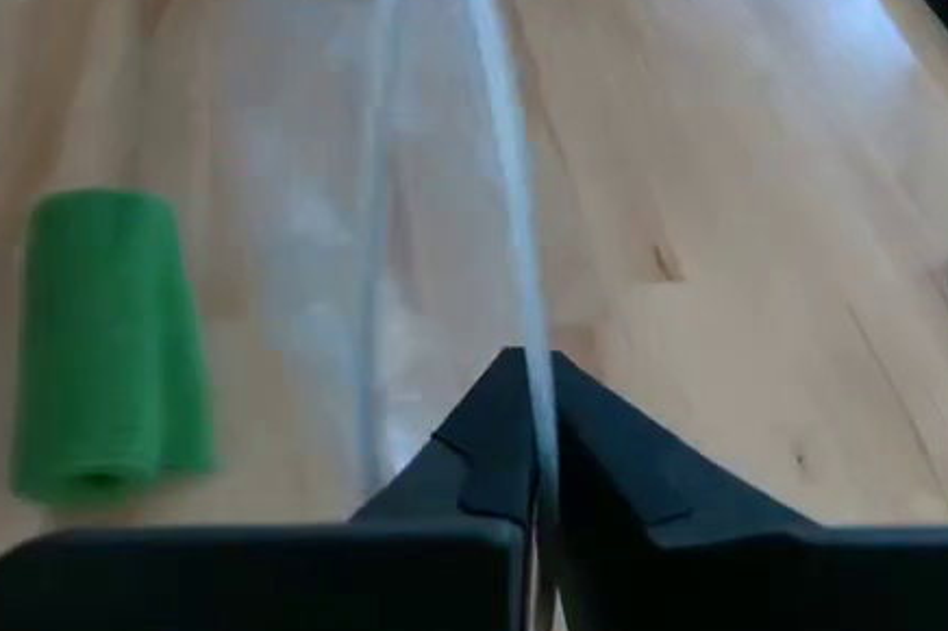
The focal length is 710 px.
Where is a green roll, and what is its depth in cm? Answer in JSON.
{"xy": [116, 431], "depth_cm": 20.9}
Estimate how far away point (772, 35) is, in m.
0.478
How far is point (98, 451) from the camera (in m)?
0.204
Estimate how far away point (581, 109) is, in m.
0.391
